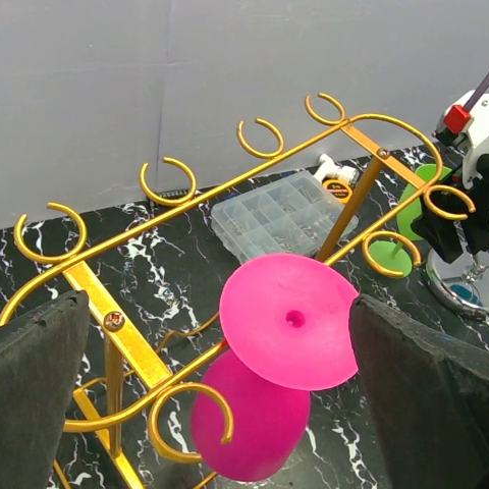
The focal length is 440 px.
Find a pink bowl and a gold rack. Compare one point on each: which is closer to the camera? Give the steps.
Pink bowl: at (269, 406), depth ≈ 26.1 cm
Gold rack: at (128, 348), depth ≈ 19.8 cm
Compare the depths: 19.8 < 26.1
Closer: gold rack
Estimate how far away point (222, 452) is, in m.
0.290
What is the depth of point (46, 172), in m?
0.597
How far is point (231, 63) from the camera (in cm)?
59.2
